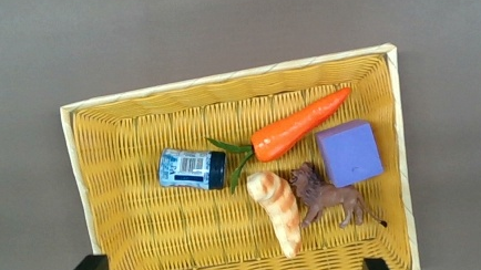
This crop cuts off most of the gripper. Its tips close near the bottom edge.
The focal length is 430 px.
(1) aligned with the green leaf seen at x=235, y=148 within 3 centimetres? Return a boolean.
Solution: False
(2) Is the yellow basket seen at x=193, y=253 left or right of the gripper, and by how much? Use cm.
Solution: 8.6 centimetres to the left
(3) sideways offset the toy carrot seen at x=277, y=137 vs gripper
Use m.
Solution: 0.025 metres to the right
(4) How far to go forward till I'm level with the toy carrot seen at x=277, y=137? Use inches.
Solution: 14.0 inches
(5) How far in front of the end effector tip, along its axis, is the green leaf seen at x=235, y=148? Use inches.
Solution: 14.7 inches
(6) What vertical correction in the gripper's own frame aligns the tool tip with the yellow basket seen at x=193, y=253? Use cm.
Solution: 17.6 centimetres down
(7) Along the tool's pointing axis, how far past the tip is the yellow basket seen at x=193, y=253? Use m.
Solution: 0.389 metres
